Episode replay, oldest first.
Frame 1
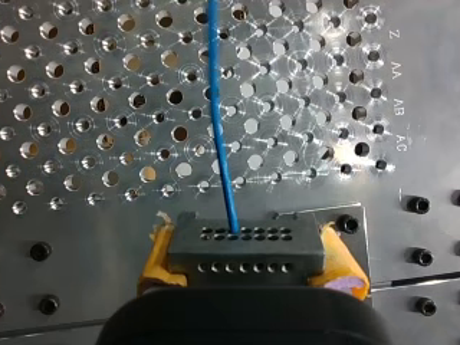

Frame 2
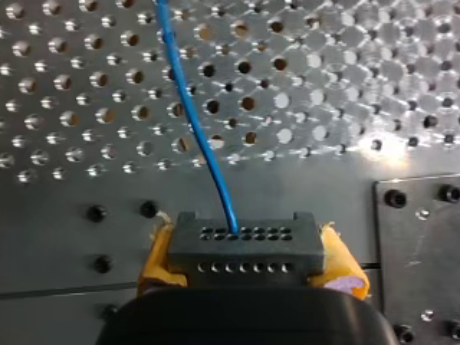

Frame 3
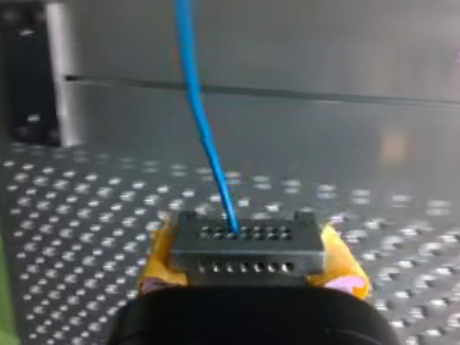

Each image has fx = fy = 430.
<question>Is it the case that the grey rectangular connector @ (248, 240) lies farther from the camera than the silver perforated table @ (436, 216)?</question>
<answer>No.</answer>
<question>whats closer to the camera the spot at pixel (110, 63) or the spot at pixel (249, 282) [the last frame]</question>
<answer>The spot at pixel (249, 282).</answer>
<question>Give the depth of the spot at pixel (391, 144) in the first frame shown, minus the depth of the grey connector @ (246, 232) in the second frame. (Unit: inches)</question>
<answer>4.7 inches.</answer>
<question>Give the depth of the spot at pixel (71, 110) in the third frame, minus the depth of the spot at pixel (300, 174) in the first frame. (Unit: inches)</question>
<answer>2.8 inches.</answer>
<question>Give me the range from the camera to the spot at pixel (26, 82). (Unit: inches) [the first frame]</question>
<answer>9.1 inches.</answer>
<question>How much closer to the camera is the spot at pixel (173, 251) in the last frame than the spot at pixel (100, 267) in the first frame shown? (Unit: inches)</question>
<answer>5.0 inches.</answer>
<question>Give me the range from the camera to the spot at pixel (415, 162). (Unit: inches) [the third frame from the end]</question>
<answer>9.6 inches.</answer>
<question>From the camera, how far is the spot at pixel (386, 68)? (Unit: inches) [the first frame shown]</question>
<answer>9.4 inches.</answer>
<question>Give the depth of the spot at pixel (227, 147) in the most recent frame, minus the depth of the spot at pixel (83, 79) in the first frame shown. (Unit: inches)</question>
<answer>1.6 inches.</answer>
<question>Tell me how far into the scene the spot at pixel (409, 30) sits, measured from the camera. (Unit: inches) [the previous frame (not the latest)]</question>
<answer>9.3 inches.</answer>
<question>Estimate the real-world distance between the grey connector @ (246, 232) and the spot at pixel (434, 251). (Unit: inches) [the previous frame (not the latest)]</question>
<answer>6.6 inches.</answer>
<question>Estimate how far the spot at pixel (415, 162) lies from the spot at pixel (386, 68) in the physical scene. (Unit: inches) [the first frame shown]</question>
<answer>2.2 inches.</answer>
